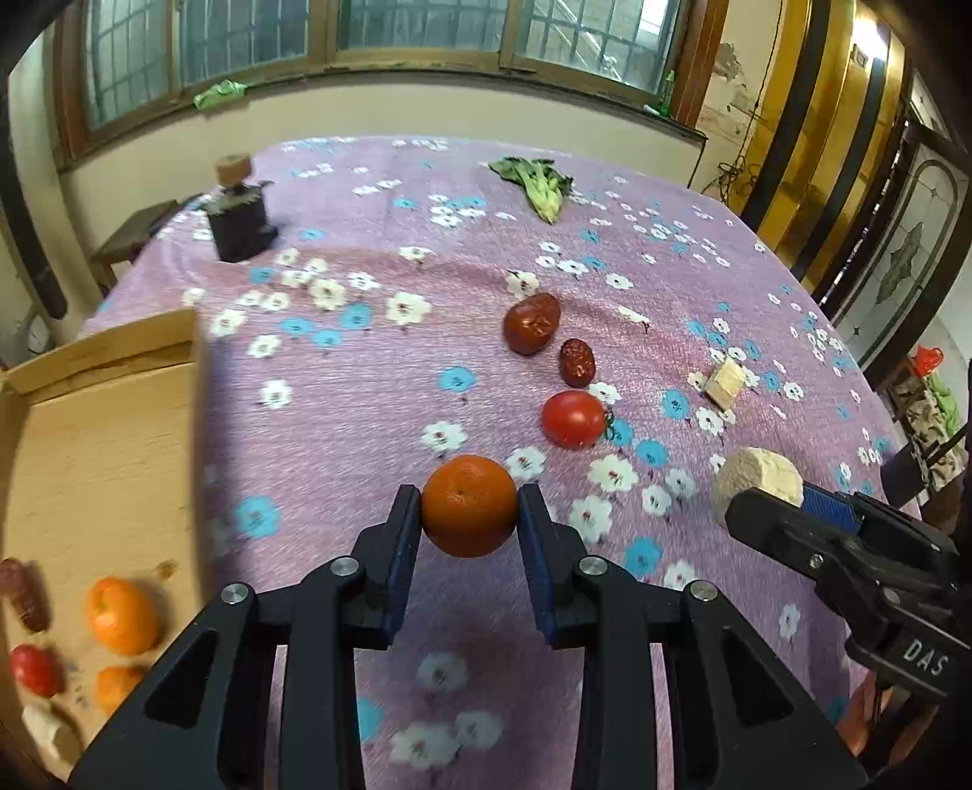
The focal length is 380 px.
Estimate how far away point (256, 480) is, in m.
0.162
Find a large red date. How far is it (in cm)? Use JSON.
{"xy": [531, 323], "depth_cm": 21.4}
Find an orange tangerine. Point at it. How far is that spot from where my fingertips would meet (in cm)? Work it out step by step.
Where the fingertips would meet: at (466, 496), depth ≈ 13.1 cm
Orange tangerine: at (469, 504), depth ≈ 11.1 cm
Forward = object depth - fingertip depth = 11.1 - 13.1 = -2.0 cm
Right of the fingertips ≈ 0.1 cm
Down from the fingertips ≈ -0.3 cm
Straight-line distance = sqrt(forward^2 + right^2 + down^2) = sqrt((-2.0)^2 + 0.1^2 + (-0.3)^2) = 2.0 cm
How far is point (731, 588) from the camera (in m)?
0.147
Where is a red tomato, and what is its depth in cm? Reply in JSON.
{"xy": [573, 418], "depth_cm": 18.0}
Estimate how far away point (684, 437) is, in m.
0.206
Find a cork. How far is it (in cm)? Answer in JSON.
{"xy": [234, 170], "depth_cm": 22.3}
